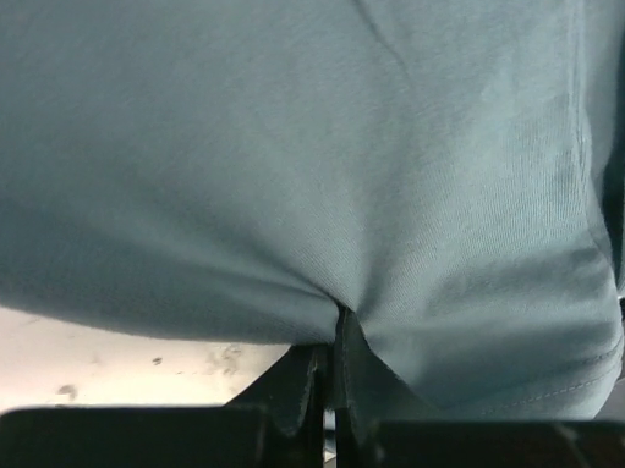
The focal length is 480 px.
| pixel x=582, y=154 vs pixel x=158, y=62 depth delta | 1.3 inches |
| pixel x=225, y=391 to pixel x=143, y=258 depth separation | 2.4 inches |
| distance camera to pixel x=295, y=75 | 3.7 inches |
| camera-to-pixel x=58, y=29 distance | 3.1 inches |
| camera range to pixel x=212, y=182 | 4.1 inches |
